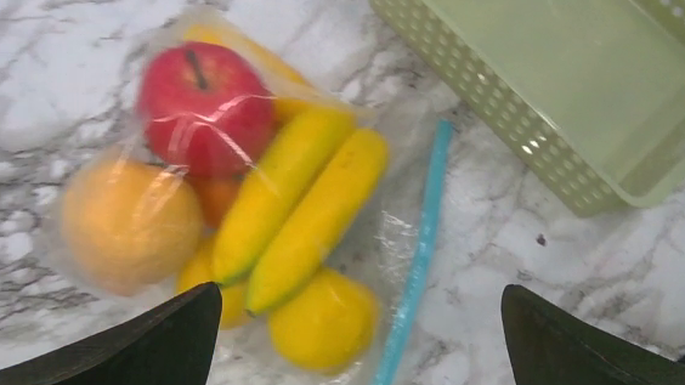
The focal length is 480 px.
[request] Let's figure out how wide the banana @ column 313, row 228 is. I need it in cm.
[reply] About 3.2 cm across.
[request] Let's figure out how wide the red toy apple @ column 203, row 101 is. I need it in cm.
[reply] About 7.1 cm across.
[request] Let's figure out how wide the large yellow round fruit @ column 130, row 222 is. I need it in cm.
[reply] About 7.4 cm across.
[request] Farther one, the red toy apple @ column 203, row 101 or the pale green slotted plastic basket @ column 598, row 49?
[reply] The pale green slotted plastic basket, I'd say.
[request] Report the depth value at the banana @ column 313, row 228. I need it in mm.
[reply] I'd estimate 287 mm.
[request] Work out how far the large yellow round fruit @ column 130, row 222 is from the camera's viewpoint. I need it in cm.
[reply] About 25.6 cm.
